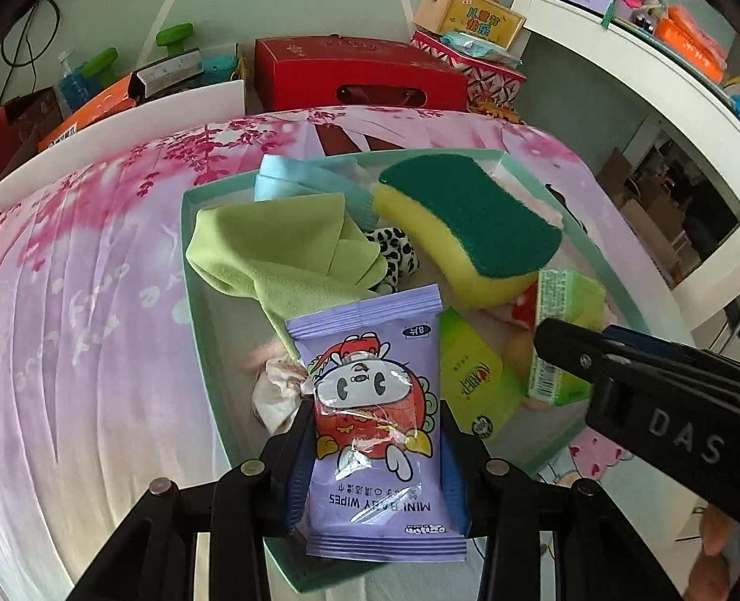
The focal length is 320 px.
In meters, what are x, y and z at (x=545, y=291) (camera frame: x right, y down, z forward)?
(0.082, -0.006, 0.131)

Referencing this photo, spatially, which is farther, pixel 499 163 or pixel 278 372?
pixel 499 163

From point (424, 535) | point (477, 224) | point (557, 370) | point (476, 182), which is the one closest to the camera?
point (424, 535)

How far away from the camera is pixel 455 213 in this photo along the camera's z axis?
5.76 inches

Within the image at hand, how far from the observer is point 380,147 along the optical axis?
0.279 m

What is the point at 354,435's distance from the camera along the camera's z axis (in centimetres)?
9.6

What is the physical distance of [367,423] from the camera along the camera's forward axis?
0.097 metres

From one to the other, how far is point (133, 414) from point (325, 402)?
11.1cm

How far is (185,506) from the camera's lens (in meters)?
0.059

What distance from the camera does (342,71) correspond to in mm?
356

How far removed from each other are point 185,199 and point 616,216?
1.578 ft

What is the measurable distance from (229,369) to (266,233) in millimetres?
76

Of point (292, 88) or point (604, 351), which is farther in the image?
point (292, 88)

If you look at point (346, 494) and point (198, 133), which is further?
point (198, 133)

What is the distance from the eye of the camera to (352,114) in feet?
1.027

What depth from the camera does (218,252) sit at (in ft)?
0.318

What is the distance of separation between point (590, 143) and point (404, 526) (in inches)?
61.78

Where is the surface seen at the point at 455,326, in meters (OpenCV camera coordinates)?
(0.042, 0.013, 0.153)

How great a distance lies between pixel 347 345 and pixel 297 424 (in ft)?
0.108

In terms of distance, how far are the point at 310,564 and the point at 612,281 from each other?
283 mm

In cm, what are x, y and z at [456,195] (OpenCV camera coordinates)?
(4.5, -5.6, 15.5)

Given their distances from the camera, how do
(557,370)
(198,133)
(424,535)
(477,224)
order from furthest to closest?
(198,133) → (477,224) → (557,370) → (424,535)

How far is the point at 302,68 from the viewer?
13.10 inches
